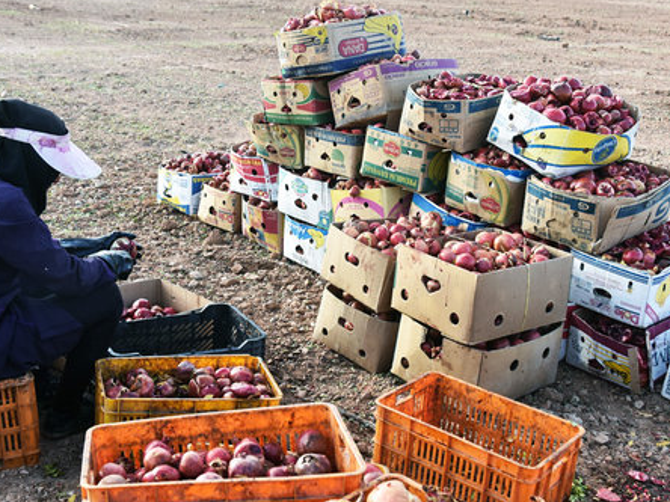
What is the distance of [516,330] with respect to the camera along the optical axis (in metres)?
4.78

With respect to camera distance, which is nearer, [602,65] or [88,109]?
[88,109]

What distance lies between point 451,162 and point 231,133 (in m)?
5.95

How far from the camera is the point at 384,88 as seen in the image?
6227 millimetres

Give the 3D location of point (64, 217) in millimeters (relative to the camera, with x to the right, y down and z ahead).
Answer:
(-2722, -334, 7895)

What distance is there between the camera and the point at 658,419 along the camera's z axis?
4.88 m

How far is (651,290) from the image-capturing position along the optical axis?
16.2ft

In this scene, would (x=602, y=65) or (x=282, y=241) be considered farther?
(x=602, y=65)

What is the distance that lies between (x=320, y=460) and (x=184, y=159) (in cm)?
583

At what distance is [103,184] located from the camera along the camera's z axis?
8.99 metres

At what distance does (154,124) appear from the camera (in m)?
11.7

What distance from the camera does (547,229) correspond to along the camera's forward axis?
5330 millimetres

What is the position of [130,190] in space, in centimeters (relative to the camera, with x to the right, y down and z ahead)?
(-230, -68, 884)

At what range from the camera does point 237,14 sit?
25.6m

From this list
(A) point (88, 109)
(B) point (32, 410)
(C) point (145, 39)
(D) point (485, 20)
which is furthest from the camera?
(D) point (485, 20)

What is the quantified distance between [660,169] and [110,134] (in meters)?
7.70

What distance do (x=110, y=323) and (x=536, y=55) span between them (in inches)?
618

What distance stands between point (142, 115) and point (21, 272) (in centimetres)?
871

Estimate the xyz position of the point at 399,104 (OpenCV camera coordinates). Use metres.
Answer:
(0.52, -1.19, 6.39)

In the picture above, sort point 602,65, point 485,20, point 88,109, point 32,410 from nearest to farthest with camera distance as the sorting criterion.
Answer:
1. point 32,410
2. point 88,109
3. point 602,65
4. point 485,20

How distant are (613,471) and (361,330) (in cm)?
180

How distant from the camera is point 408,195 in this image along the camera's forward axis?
638cm

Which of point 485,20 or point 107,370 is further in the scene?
point 485,20
